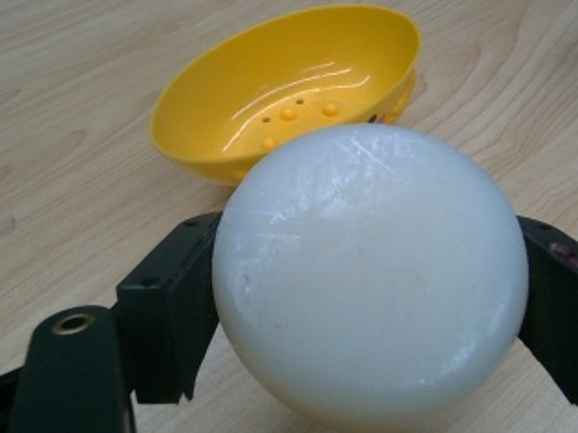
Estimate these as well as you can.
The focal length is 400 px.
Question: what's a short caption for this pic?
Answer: gripper holding a round white object near a yellow bowl

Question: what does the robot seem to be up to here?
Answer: moving a white object, maybe to the yellow bowl

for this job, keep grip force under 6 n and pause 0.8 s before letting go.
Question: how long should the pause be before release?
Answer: it should pause for 0.8 s before letting go.

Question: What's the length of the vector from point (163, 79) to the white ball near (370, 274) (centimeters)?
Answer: Roughly 23.1 cm.

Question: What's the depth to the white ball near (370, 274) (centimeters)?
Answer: I'd estimate 7.2 cm.

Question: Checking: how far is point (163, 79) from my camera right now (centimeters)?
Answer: Around 25.9 cm.

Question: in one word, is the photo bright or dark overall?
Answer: bright

